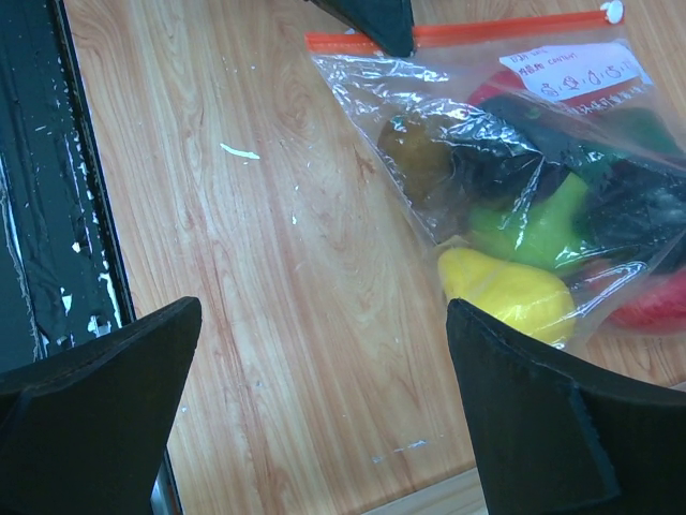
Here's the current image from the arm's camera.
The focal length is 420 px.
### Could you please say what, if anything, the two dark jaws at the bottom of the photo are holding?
Nothing; they are open and empty

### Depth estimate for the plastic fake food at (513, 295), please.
23 cm

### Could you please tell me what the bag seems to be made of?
Clear plastic

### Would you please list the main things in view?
There is a clear zip bag of colourful fruit- or vegetable-like items, a wood-grain surface, a black strip along the left edge, and dark gripper parts.

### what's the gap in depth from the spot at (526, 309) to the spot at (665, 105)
11 cm

